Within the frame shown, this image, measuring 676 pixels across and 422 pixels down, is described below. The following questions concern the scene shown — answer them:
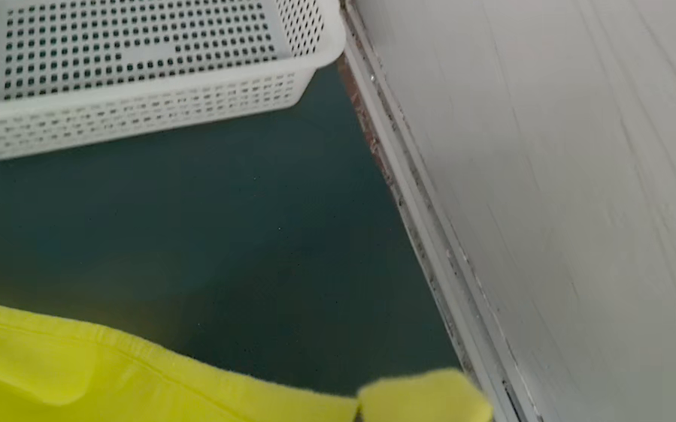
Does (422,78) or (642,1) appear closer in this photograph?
(642,1)

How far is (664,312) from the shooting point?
0.950ft

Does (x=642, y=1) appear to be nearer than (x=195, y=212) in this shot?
Yes

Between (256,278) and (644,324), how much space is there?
29.7 cm

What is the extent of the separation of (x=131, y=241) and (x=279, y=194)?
13.1 centimetres

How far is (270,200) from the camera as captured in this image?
491 mm

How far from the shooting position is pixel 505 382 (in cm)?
46.7

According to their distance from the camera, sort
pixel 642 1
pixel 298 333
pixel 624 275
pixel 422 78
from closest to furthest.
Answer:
pixel 642 1 → pixel 624 275 → pixel 298 333 → pixel 422 78

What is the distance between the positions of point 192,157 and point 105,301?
14.1 cm

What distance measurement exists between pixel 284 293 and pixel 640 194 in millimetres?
288

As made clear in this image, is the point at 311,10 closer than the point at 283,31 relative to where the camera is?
Yes

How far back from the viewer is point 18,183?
0.470m

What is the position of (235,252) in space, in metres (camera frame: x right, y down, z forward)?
(-0.087, 0.031, 0.464)

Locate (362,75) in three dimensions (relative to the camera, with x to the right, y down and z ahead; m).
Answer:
(0.032, -0.154, 0.593)

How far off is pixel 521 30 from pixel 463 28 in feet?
0.270

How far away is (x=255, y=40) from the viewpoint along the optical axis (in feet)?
1.863

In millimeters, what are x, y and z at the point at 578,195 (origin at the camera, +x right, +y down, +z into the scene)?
(165, -11, 332)

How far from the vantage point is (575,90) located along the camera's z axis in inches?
12.13

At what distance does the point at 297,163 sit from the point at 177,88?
0.140m

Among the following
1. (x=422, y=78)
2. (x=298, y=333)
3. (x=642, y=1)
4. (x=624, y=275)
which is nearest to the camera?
(x=642, y=1)

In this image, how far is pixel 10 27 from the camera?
21.16 inches

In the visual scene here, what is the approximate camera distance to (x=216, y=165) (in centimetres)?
50.1

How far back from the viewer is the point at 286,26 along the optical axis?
561mm
